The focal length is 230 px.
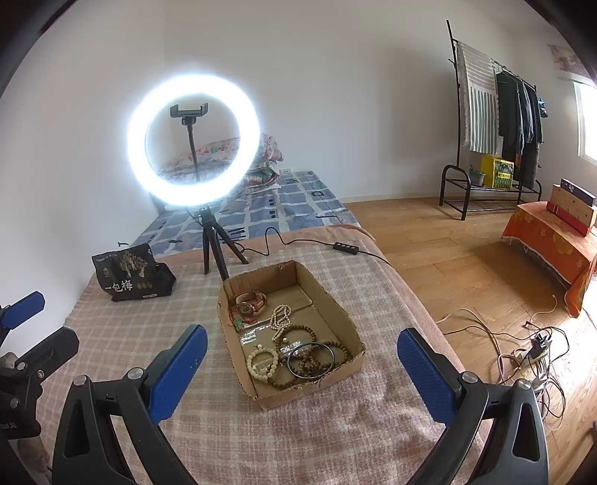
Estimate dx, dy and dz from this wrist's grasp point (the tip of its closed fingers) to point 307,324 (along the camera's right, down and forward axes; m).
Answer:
(0.012, 0.080, 0.270)

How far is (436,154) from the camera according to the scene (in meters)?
1.662

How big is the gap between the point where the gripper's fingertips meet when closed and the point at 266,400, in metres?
0.178

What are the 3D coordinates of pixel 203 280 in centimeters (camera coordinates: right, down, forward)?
(-24.9, 5.4, 55.2)

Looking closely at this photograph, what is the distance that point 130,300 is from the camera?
499 millimetres

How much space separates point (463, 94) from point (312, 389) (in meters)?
2.013

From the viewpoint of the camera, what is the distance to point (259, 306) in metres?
0.426

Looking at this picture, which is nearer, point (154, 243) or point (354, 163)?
point (154, 243)

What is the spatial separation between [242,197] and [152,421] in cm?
124.6

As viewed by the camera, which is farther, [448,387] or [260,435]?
[260,435]

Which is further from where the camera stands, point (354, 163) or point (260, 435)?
point (354, 163)

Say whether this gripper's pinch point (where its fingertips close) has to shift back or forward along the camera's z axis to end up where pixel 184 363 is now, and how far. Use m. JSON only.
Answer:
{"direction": "back", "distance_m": 0.047}

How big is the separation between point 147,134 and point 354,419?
0.577 m

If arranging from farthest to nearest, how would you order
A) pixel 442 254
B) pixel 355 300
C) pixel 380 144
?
pixel 380 144 > pixel 442 254 > pixel 355 300

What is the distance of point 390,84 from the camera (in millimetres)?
1326

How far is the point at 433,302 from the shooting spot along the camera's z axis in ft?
2.704

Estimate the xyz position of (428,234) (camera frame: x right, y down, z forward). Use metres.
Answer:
(0.819, -0.158, 1.301)

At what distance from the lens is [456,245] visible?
3.791 feet

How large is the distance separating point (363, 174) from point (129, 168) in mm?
1664

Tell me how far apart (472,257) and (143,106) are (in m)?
1.498

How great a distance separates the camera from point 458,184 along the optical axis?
1409 mm

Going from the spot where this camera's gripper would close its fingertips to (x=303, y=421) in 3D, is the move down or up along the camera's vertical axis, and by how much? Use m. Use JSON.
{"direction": "down", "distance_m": 0.180}

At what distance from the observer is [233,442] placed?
0.225m

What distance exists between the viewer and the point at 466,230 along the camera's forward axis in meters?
1.297

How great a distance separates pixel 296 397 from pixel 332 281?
280 millimetres

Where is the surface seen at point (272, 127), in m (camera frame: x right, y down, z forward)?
(-0.204, -0.961, 1.472)

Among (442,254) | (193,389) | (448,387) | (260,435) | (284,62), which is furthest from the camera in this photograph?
(284,62)
